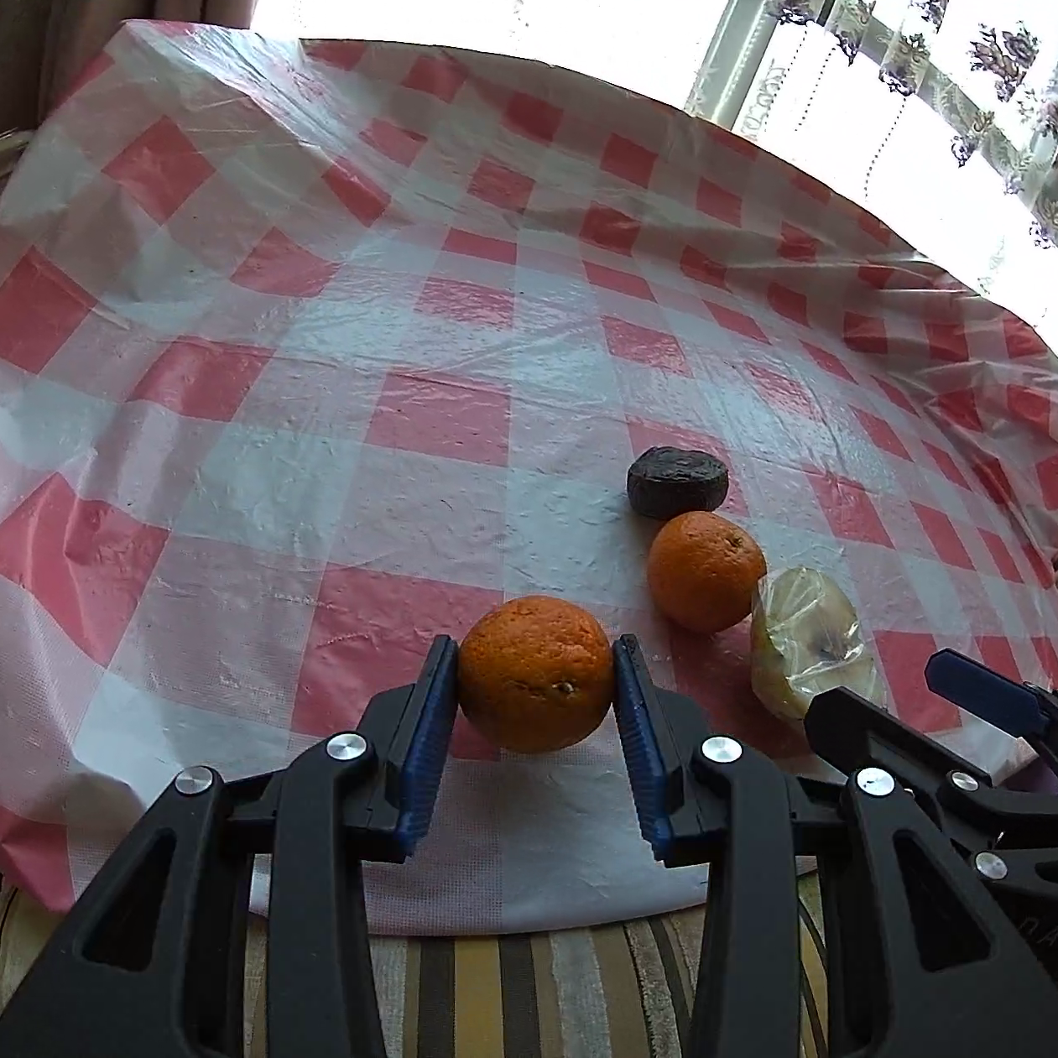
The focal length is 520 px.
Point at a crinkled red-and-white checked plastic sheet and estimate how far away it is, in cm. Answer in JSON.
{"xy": [307, 362], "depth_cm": 21.3}
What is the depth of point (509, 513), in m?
0.187
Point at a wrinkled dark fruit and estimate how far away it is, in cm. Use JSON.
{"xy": [670, 484], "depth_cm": 18.4}
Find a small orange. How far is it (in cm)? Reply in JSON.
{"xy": [535, 662], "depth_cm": 10.5}
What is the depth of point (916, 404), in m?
0.471
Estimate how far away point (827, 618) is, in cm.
15.2
